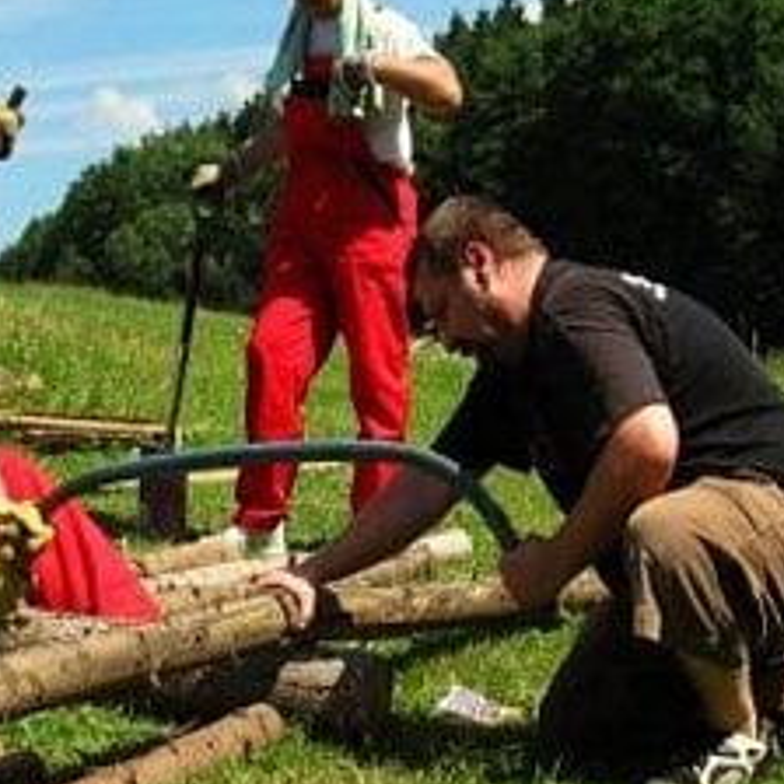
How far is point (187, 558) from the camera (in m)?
8.10
